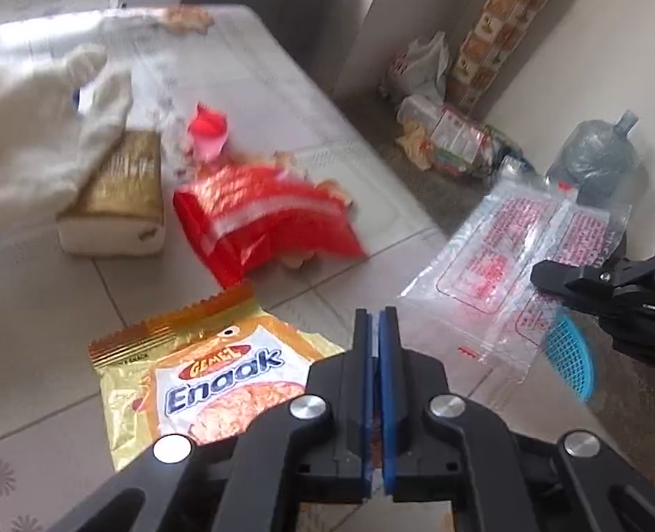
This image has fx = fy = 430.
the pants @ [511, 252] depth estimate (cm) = No pants in this image
pixel of the table = [298, 87]
viewer distance to pixel [13, 247] (cm) = 17.3
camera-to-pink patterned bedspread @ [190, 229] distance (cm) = Pink patterned bedspread not found
